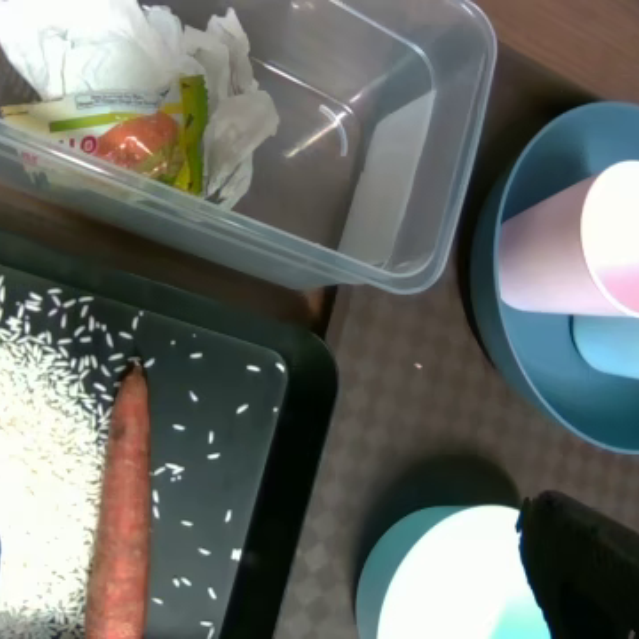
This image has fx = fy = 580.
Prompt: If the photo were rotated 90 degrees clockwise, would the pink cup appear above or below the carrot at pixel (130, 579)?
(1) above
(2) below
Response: 2

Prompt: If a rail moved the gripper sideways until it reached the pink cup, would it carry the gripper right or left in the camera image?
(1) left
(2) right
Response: 2

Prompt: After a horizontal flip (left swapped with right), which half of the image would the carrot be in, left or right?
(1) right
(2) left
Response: 1

